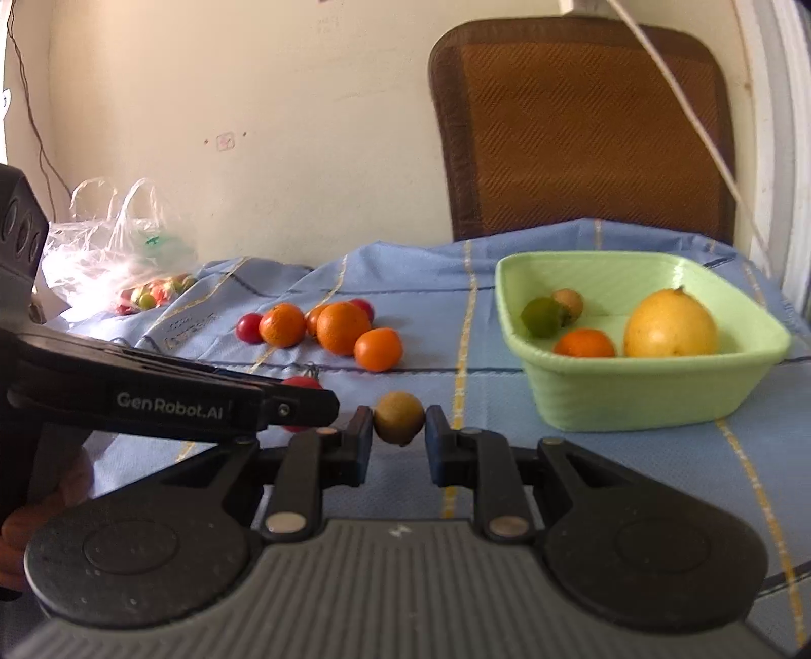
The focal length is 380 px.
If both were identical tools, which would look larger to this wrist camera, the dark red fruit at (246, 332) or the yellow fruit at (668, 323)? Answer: the yellow fruit
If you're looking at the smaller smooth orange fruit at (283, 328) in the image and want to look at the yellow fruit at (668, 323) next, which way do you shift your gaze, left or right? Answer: right
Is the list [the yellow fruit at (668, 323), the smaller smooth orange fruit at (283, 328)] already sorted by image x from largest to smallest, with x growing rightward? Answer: yes
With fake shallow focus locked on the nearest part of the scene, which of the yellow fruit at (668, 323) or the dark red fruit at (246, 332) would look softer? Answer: the dark red fruit
